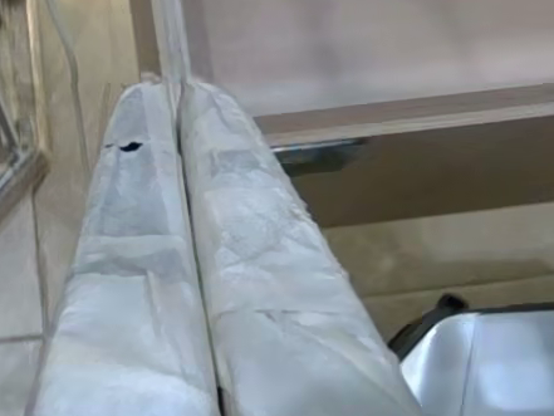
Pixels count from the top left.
What distance is the spot at pixel <45, 288> from the camera at, in inches? Round it.
29
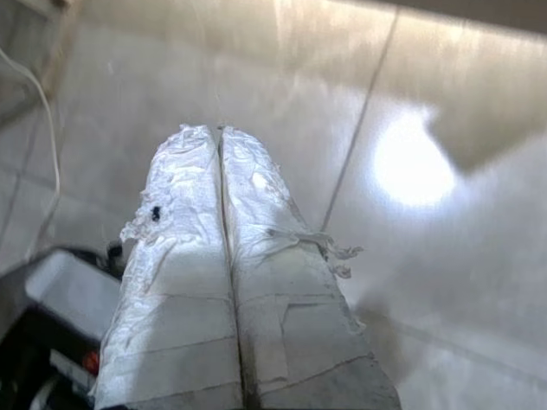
What distance is the spot at pixel <64, 260> from the camera at, in inches? Round it.
28
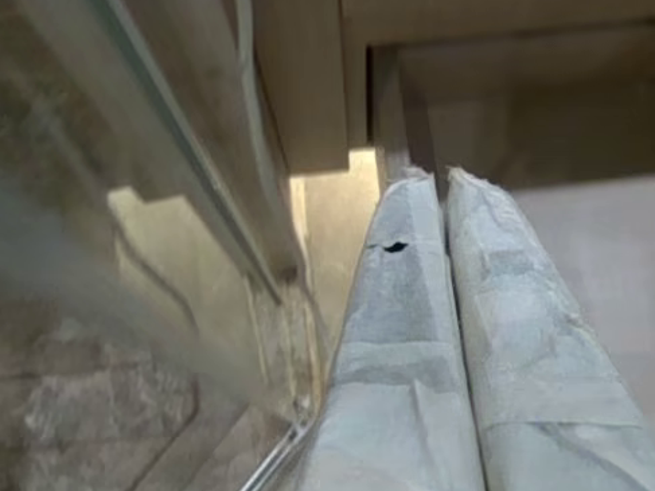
What distance is the spot at pixel <593, 295> from the camera at, in inches? Round it.
28
